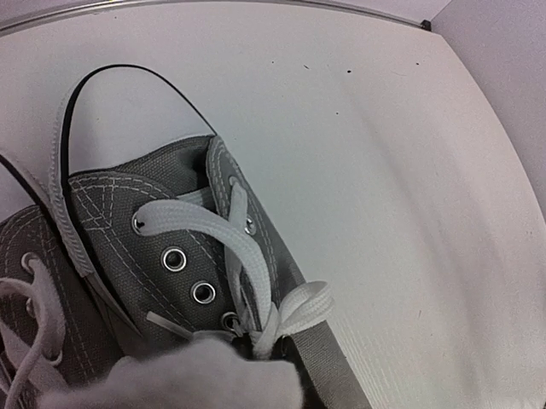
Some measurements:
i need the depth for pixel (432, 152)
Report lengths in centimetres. 27.4 centimetres.
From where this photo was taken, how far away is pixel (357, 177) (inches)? 8.4 inches.
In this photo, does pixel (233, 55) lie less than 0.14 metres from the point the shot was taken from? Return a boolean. False
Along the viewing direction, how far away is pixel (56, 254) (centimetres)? 8.9 centimetres.
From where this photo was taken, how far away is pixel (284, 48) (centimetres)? 24.1 centimetres.
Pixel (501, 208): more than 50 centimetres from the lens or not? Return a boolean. False
